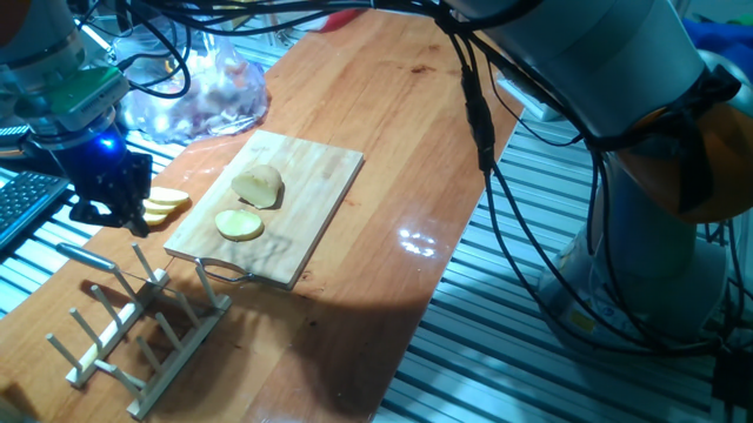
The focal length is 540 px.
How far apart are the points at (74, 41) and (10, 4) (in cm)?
7.0
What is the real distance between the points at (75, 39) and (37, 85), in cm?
5.8
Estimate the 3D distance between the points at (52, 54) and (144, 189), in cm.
22.3
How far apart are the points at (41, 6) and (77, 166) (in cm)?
17.8
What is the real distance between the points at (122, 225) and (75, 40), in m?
0.25
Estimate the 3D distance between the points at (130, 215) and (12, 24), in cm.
27.0
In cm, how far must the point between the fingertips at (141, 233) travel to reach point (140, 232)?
1.8
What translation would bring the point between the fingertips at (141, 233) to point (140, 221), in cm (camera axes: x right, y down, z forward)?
0.5, -1.6, -1.5
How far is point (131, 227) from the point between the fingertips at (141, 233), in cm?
2.9
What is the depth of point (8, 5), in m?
0.47
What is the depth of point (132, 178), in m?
0.67
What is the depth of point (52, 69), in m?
0.52
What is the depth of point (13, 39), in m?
0.49
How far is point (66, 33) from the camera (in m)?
0.52
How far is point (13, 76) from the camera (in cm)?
51.2
